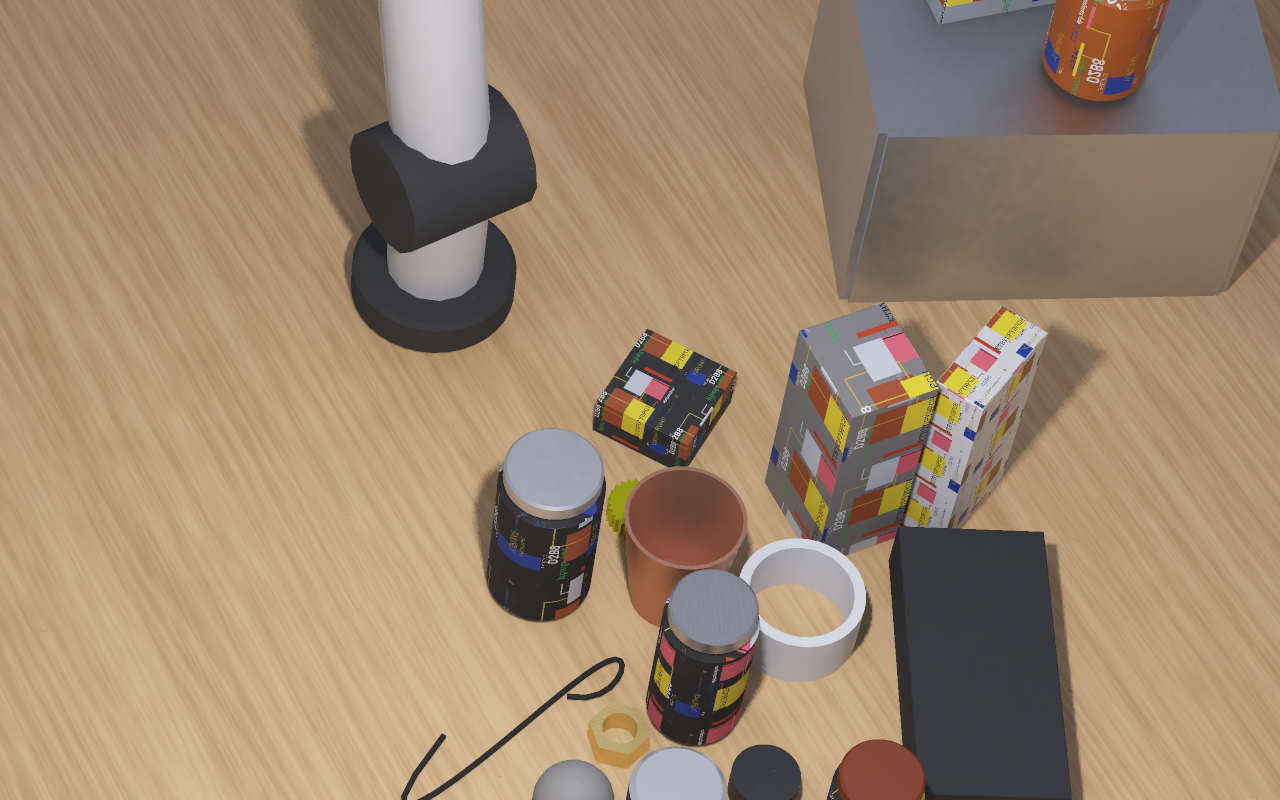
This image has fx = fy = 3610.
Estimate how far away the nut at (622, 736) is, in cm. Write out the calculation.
Real span ≈ 4.3 cm
Edge pixels: (588, 728), (648, 743)
Apparent span = √((648 − 588)² + (743 − 728)²) = 62 px
Depth = focal length × real span ÷ apparent span = 3610 × 4.3 ÷ 62 = 250.4 cm
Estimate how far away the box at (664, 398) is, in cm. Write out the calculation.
Real span ≈ 8.8 cm
Edge pixels: (638, 452), (689, 349)
Apparent span = √((689 − 638)² + (452 − 349)²) = 115 px
Depth = focal length × real span ÷ apparent span = 3610 × 8.8 ÷ 115 = 276.2 cm
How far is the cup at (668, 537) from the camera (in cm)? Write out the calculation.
Real span ≈ 9.5 cm
Edge pixels: (628, 571), (731, 487)
Apparent span = √((731 − 628)² + (571 − 487)²) = 133 px
Depth = focal length × real span ÷ apparent span = 3610 × 9.5 ÷ 133 = 257.9 cm
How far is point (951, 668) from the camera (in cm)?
255.7
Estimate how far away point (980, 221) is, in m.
2.732
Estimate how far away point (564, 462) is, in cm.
250.8
